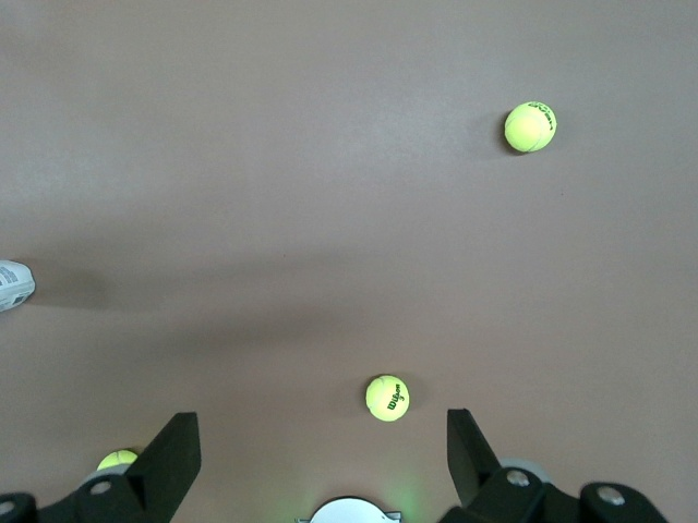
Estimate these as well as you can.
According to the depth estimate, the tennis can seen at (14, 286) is 24.3 inches from the camera.
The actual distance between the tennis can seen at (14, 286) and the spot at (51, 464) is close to 13.1 inches.
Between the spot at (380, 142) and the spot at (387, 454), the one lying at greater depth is the spot at (387, 454).
